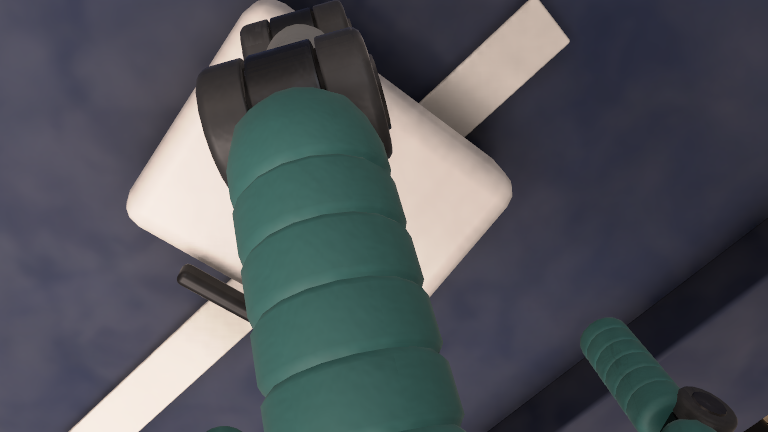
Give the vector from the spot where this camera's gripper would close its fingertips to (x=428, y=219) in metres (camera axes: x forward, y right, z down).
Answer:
(0.013, 0.014, -0.023)

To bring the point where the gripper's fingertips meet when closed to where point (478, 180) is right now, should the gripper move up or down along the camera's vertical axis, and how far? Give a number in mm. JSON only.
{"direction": "up", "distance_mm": 35}

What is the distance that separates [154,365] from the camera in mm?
229

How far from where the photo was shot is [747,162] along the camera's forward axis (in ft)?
0.734

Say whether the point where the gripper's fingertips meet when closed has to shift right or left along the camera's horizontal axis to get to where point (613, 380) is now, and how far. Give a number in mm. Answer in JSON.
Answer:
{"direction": "right", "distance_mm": 64}

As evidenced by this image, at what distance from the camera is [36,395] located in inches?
9.19

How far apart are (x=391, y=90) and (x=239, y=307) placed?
0.081 metres

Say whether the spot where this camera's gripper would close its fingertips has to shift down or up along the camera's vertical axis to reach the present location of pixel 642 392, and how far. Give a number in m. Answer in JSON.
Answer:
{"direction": "down", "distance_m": 0.023}

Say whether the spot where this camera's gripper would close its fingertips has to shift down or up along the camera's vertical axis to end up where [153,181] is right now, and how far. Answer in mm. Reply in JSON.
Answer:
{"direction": "up", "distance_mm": 34}

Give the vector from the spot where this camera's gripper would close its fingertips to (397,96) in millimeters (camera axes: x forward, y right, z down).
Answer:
(2, 4, -59)

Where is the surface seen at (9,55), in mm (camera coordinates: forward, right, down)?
(184, -116, -50)

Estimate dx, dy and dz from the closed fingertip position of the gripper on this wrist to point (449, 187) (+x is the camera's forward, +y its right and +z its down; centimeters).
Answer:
(0.9, 2.0, -3.2)

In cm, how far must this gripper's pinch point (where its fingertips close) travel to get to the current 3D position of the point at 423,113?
5.6

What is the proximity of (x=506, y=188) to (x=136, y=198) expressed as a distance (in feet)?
0.370

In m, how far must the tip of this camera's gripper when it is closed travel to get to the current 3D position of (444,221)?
0.032

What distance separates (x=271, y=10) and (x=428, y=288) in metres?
0.099

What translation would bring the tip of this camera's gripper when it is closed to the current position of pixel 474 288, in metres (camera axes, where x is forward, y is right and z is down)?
(0.059, 0.035, 0.005)

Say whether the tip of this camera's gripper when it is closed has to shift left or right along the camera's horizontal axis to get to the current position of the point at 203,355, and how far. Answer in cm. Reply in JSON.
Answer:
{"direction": "left", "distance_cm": 7.0}

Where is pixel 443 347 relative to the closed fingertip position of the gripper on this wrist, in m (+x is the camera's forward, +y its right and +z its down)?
(0.069, 0.024, 0.030)

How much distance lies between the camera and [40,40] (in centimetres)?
18.4
